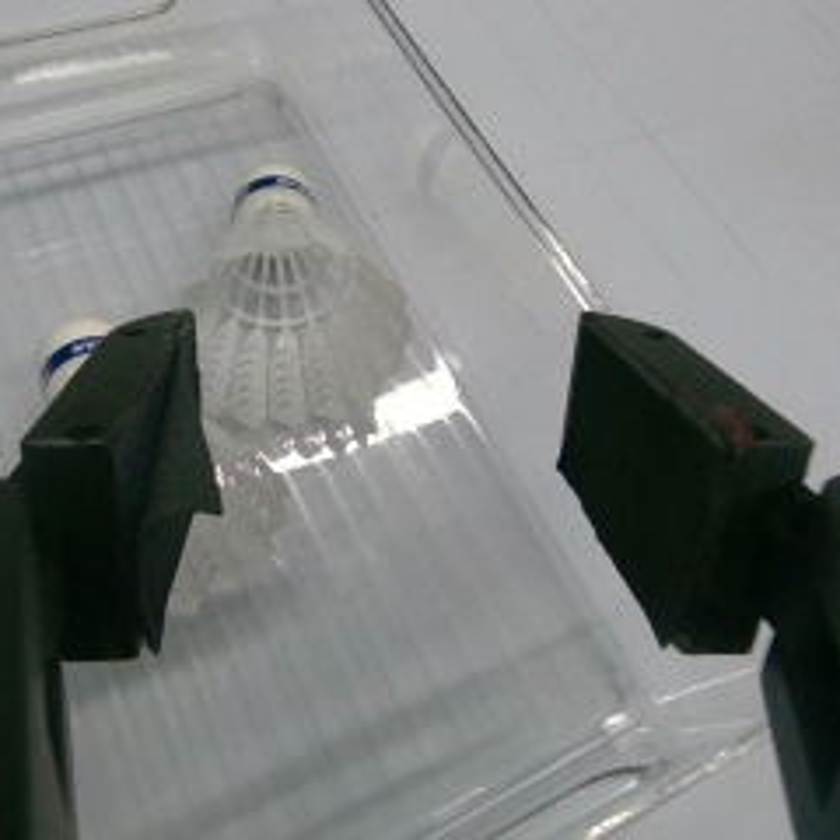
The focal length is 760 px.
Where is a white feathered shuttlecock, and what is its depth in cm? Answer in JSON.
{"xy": [302, 309], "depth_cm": 22.5}
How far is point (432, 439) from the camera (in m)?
0.23
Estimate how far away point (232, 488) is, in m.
0.21
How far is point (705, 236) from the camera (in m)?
0.28
